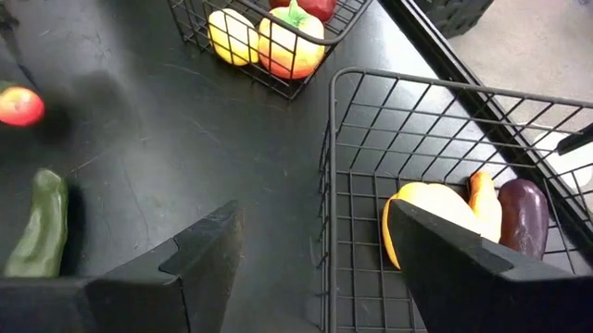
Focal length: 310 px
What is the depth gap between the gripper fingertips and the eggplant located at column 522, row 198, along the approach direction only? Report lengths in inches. It's 7.2 inches.
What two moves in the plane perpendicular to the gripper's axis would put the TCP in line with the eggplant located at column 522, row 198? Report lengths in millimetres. It's 223 millimetres right and 84 millimetres down.
